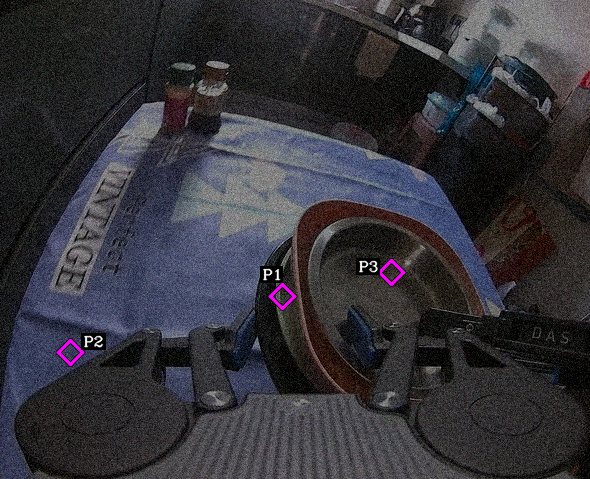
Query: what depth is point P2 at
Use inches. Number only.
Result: 5.9
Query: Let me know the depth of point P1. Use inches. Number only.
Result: 5.2
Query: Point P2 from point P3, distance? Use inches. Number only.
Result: 9.0
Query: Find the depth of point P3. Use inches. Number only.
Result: 7.1
